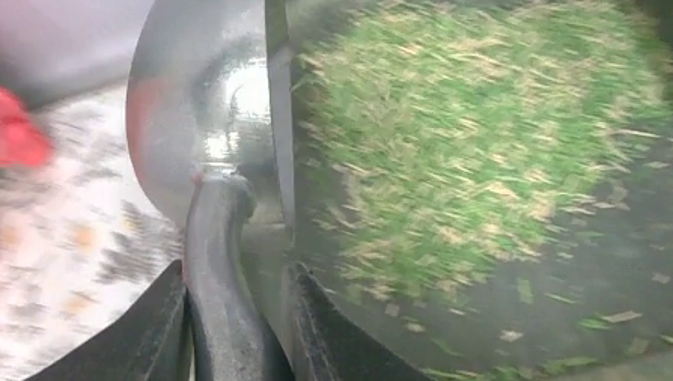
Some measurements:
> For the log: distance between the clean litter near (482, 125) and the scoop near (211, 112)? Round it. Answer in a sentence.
The direct distance between the clean litter near (482, 125) and the scoop near (211, 112) works out to 22 cm.
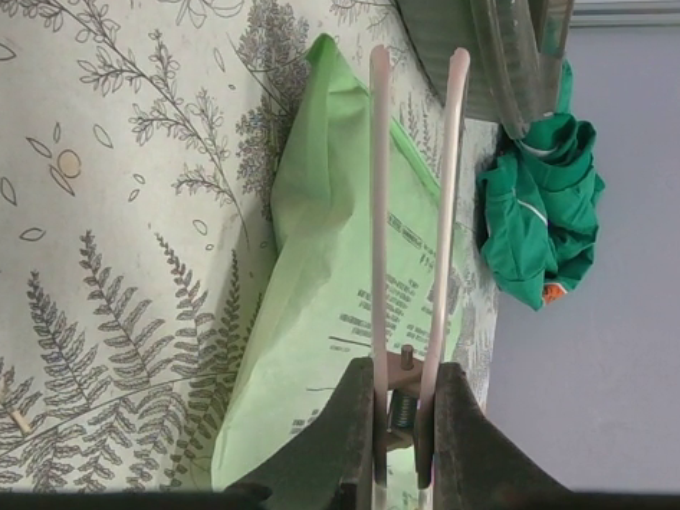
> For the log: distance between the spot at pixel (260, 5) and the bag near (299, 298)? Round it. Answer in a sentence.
The direct distance between the spot at pixel (260, 5) and the bag near (299, 298) works out to 11 cm.
